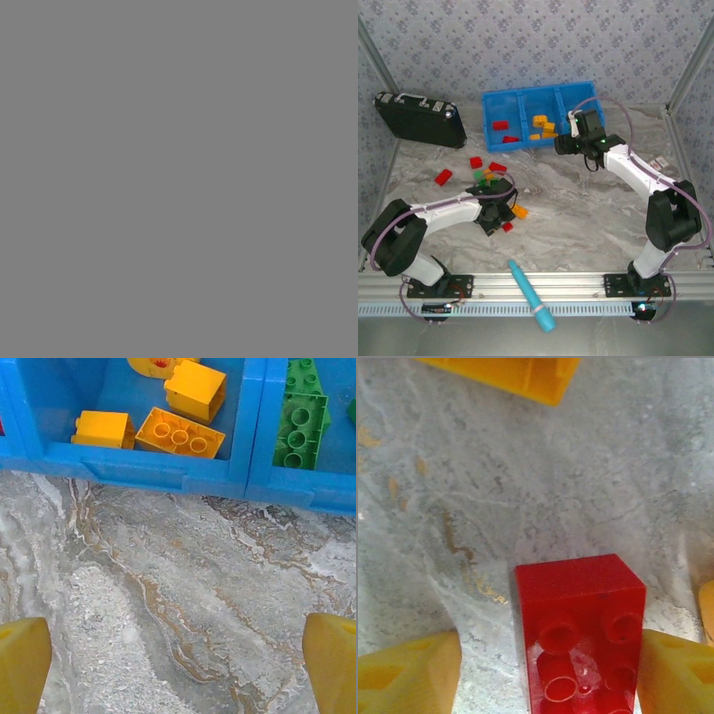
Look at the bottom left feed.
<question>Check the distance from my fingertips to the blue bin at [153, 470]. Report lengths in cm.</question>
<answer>15.1 centimetres</answer>
